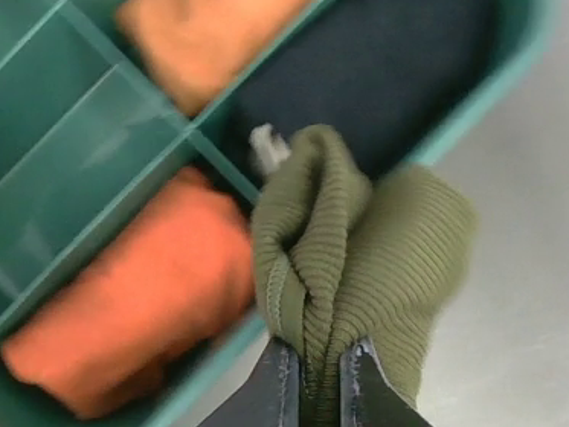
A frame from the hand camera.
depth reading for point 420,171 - 15.7 cm
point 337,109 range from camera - 20.8 cm
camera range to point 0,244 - 26.8 cm
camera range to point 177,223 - 21.2 cm
